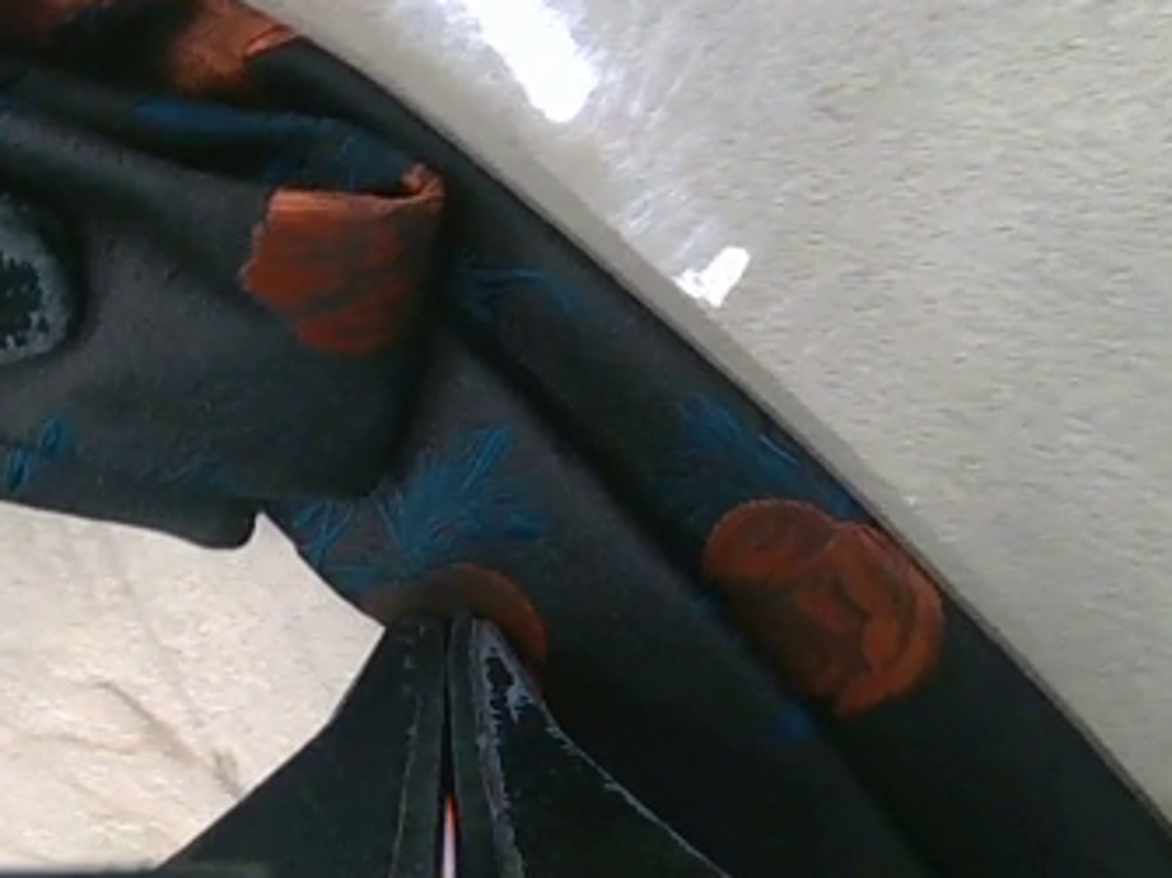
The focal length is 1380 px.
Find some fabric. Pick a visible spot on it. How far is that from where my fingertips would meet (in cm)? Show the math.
Where the fingertips would meet: pixel (448, 645), depth ≈ 14.9 cm
Fabric: pixel (337, 337), depth ≈ 12.4 cm
Ahead = object depth − fingertip depth = 12.4 − 14.9 = -2.5 cm
Right of the fingertips ≈ -1.0 cm
Down from the fingertips ≈ -3.1 cm
Straight-line distance = √(ahead² + right² + down²) = √((-2.5)² + (-1.0)² + (-3.1)²) = 4.1 cm
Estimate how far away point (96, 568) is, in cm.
17.3
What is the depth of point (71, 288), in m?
0.12
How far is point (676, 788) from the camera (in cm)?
13.8
